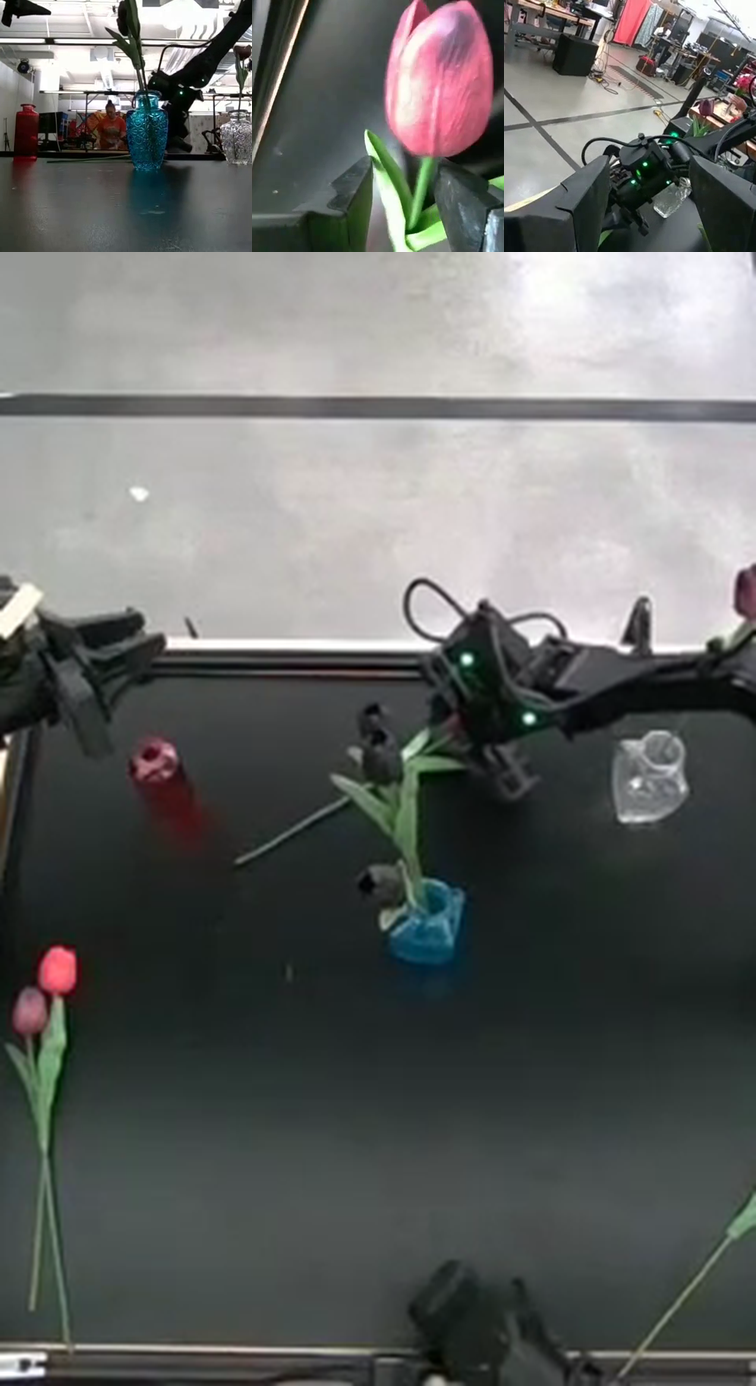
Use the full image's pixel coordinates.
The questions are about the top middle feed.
1. Which ways, and how much each, should the gripper shift so its fingertips land on the stem near (x=420, y=189)? Round it. Use a full sentence.
In the end effector's own frame, reaching the stem near (x=420, y=189) takes a move of 1 cm to the right, 1 cm down and 1 cm back.
2. Which ways, and how much each, should the gripper shift so its fingertips land on the pink-red tulip near (x=441, y=83)? Round it. Use a full sentence.
In the end effector's own frame, reaching the pink-red tulip near (x=441, y=83) takes a move of 1 cm to the right, 4 cm up and 3 cm back.
